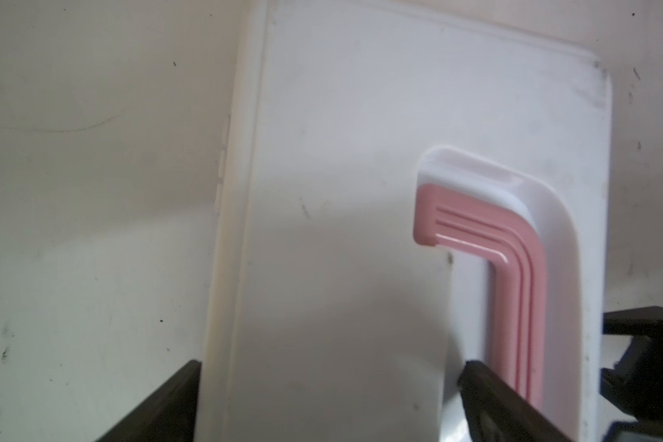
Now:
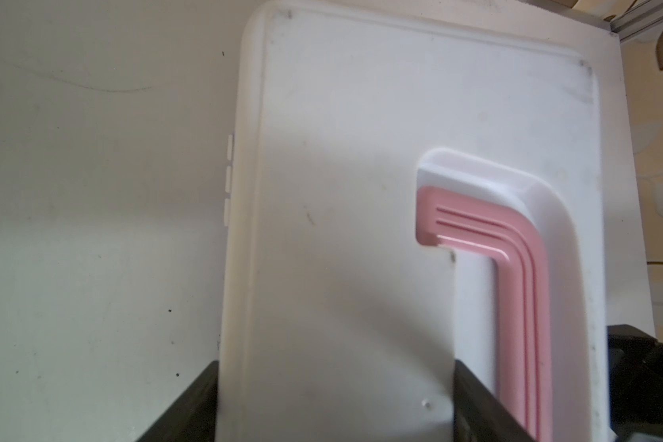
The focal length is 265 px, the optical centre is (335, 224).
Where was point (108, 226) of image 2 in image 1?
[100, 250]
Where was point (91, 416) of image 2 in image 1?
[112, 415]
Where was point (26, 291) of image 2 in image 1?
[48, 313]
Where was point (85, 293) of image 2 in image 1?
[92, 311]
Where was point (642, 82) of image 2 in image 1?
out of view
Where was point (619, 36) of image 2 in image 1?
out of view
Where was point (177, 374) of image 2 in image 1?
hidden
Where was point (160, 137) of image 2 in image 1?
[133, 160]
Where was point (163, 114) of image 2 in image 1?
[132, 137]
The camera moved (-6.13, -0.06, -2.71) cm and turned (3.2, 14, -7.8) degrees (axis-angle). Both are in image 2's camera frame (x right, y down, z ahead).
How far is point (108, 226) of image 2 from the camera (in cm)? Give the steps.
Match in image 1: (100, 250)
Lens distortion: small
Corrected for the turn = (100, 250) rotated by (-3.2, -14, 7.8) degrees = (-56, 228)
Shift in x = -56 - 108 = -164 px
Pixels from centre = -56 - 335 = -391 px
Depth = (focal length * move right - pixels from centre * move ahead) / shift = (265 * (-6.13) - (-391) * (-2.71)) / (-164) = (-1624.45 - 1059.61) / (-164) = -2684.06 / (-164) = 16.4 cm
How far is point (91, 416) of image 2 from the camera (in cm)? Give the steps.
Match in image 1: (112, 415)
Lens distortion: small, but non-square pixels can throw off triangulation
Depth by eye: about 15.8 cm
